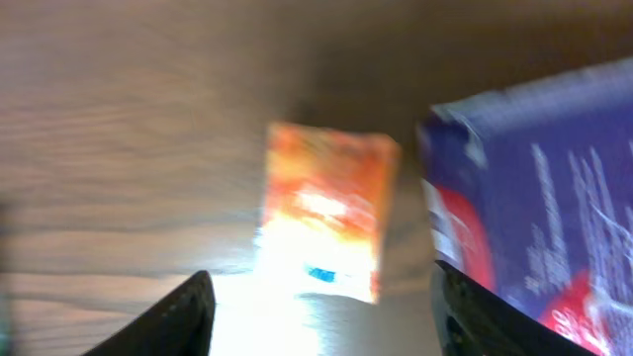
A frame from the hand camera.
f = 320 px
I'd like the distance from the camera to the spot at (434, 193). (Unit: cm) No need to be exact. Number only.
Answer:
16
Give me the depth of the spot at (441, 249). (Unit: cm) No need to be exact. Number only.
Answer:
17
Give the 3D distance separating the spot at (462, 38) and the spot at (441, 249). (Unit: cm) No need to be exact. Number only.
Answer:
11
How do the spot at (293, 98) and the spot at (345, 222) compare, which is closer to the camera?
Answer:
spot at (345, 222)
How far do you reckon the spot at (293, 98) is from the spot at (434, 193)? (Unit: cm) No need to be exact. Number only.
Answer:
9
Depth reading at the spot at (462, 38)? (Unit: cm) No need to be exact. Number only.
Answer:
16
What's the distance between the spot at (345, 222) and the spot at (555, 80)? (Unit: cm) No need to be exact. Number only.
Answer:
13
